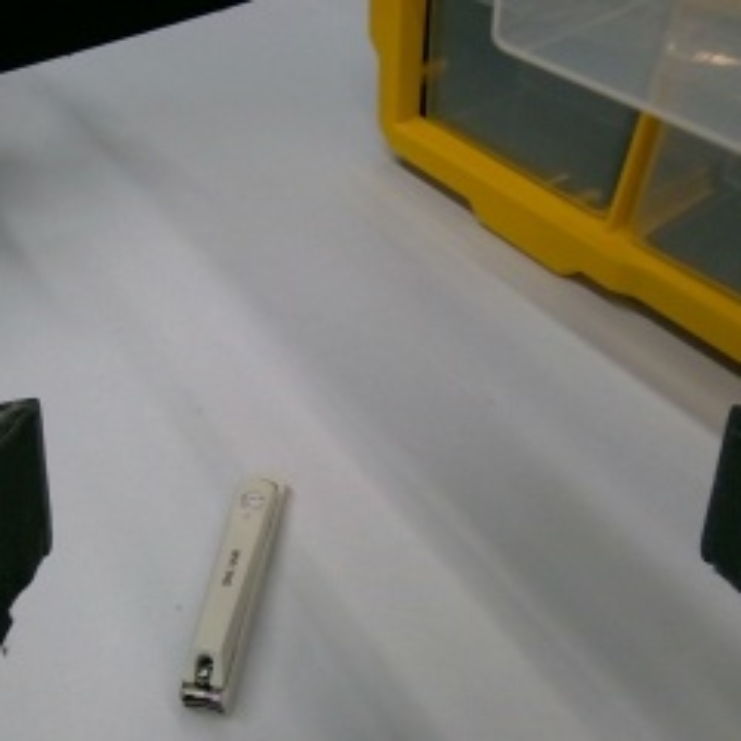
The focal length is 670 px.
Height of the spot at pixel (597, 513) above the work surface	0 cm.
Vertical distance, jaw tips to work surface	10 cm.
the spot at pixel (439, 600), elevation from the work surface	0 cm.
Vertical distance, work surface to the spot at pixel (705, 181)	6 cm.
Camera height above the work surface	19 cm.
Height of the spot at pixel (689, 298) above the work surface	2 cm.
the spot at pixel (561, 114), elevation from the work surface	5 cm.
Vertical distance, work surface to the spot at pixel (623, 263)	2 cm.
